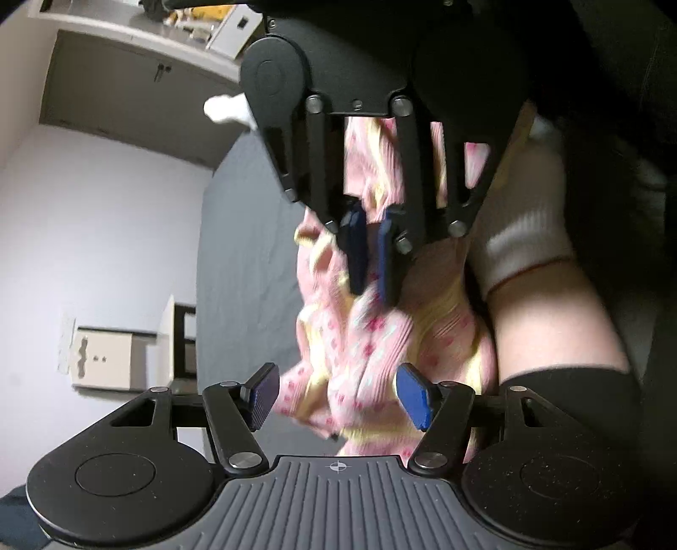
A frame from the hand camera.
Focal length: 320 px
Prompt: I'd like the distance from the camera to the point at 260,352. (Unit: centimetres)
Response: Close to 51 centimetres.

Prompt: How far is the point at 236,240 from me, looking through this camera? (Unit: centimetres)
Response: I'd estimate 68 centimetres.

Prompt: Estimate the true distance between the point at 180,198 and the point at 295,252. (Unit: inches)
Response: It comes to 87 inches.

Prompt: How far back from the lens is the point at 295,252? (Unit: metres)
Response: The camera is 0.48 metres from the point at 295,252.

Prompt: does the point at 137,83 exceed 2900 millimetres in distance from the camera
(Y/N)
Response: N

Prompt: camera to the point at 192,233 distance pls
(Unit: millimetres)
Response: The point at 192,233 sits about 2154 millimetres away.

